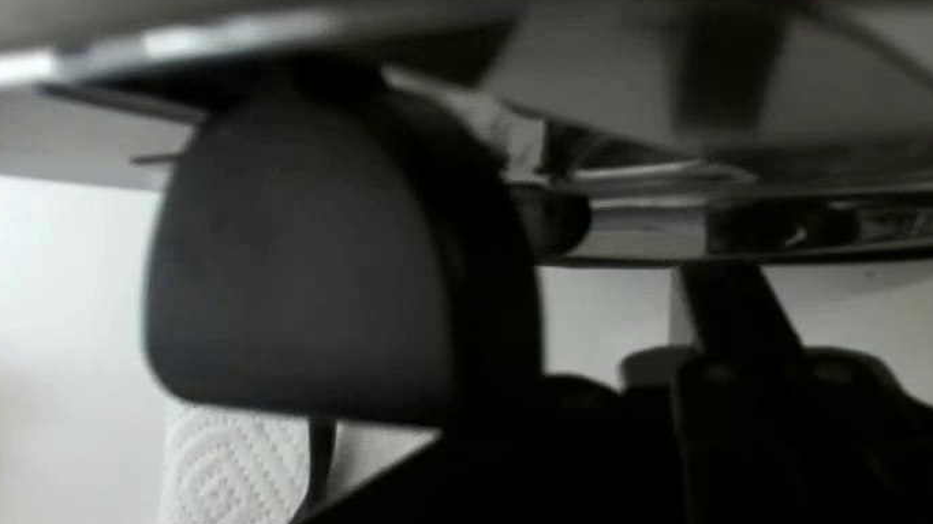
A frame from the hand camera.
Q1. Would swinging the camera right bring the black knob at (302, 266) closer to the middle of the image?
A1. no

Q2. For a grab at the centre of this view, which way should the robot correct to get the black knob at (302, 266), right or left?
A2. left

